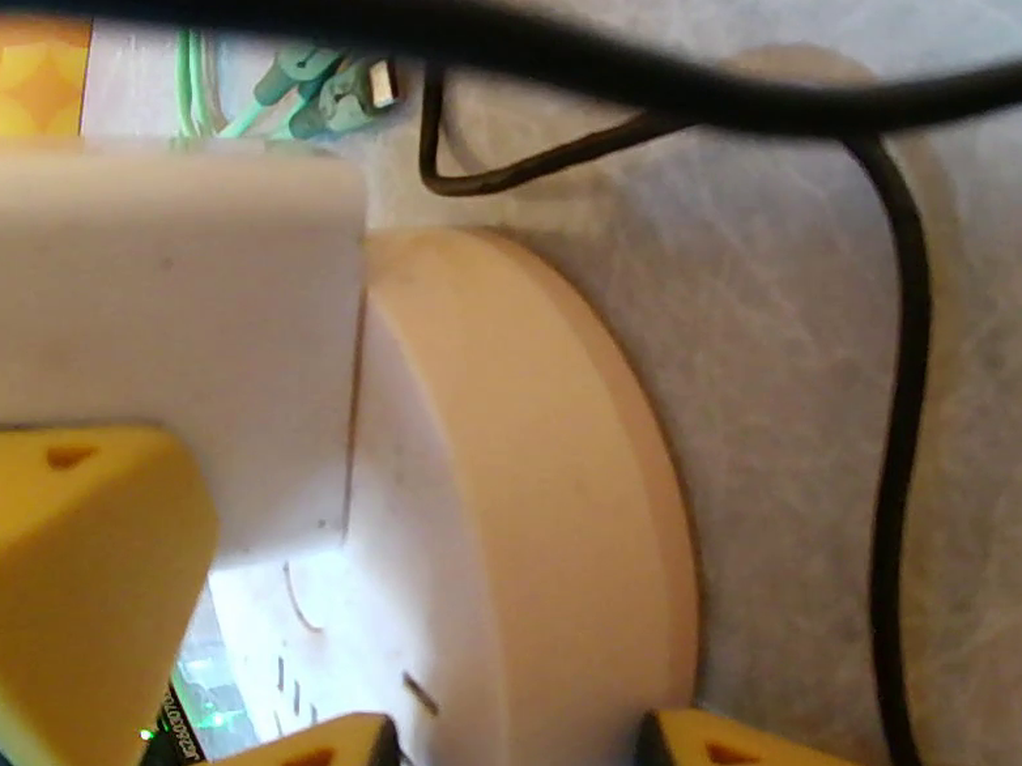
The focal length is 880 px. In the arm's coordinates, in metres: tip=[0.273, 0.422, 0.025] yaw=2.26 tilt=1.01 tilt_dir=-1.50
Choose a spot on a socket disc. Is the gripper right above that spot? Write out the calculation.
Socket disc: at (514, 509)
Going straight down, the gripper lands at: (510, 713)
Error right in the image ≈ 0.003 m
Error up in the image ≈ 0.026 m
Image right, in the arm's axes = (cos(yaw), sin(yaw)) = (cos(2.26), sin(2.26)) = (-0.636, 0.772)
Image up, in the arm's axes = (-sin(yaw), cos(yaw)) = (-0.772, -0.636)
Move = error right * image right + error up * image up = 0.003 * (-0.636, 0.772) + 0.026 * (-0.772, -0.636) = (-0.022, -0.014) m
Target = tip + move = (0.273, 0.422) + (-0.022, -0.014) = (0.251, 0.408) m
Distance to move = sqrt((-0.022)^2 + (-0.014)^2) = 0.026 m
Lined up (within 0.02 m)? 0.026 >= 0.02, so no
